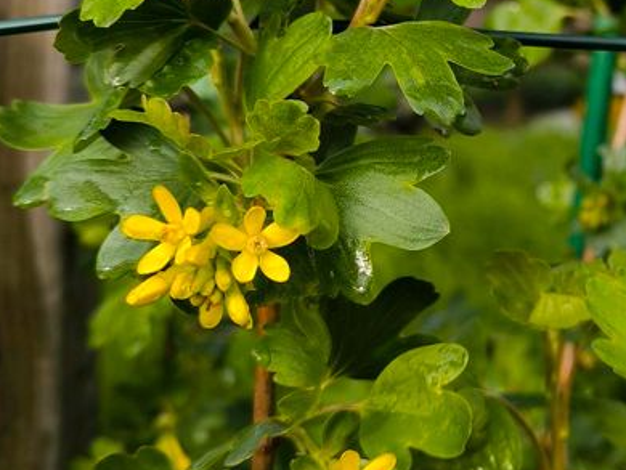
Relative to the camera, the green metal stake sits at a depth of 567 millimeters.
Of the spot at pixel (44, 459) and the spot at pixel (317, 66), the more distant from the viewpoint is the spot at pixel (44, 459).
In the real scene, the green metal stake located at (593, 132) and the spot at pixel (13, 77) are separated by 204 millimeters, point to point.
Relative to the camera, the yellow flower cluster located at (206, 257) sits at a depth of 327 millimeters.
